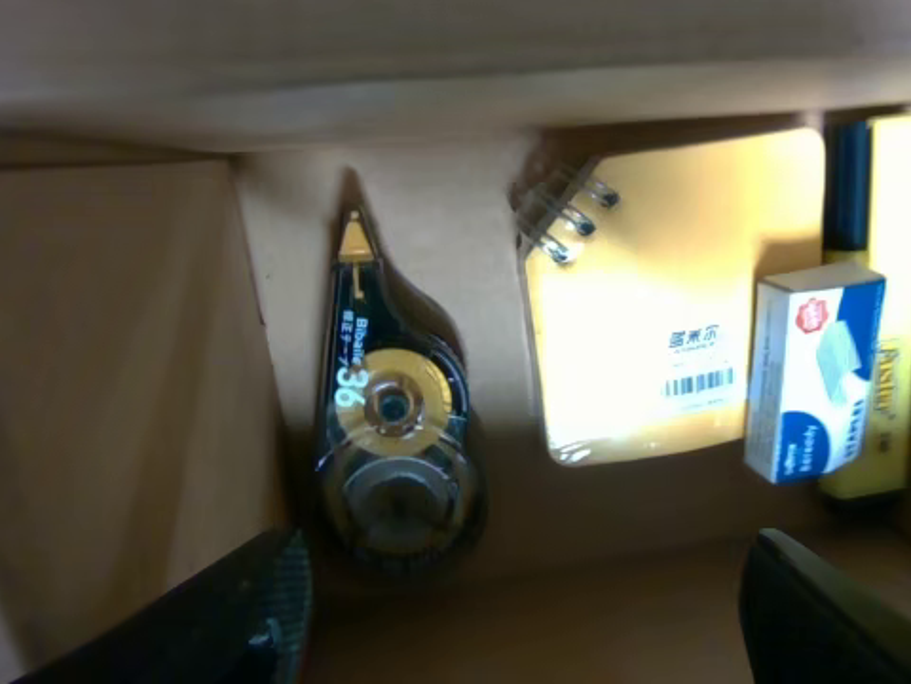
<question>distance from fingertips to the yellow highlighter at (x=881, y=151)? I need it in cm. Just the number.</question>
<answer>13.3</answer>
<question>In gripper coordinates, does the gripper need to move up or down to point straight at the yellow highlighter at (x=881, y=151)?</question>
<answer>up</answer>
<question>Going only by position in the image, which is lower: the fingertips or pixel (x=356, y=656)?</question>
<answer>pixel (x=356, y=656)</answer>
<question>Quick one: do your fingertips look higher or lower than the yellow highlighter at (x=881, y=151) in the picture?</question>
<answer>lower</answer>
